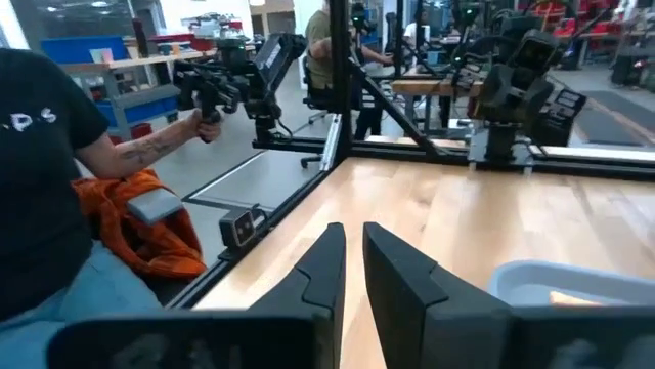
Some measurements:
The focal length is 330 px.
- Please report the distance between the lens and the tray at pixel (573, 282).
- about 15.0in
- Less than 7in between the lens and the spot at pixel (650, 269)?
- no
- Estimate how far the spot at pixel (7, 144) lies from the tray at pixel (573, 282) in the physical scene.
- about 32.8in
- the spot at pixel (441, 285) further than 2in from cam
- yes
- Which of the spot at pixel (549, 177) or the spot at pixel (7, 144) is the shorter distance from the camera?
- the spot at pixel (7, 144)
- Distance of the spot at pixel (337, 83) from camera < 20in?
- no
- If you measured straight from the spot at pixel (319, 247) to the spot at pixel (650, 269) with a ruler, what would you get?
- about 20.7in
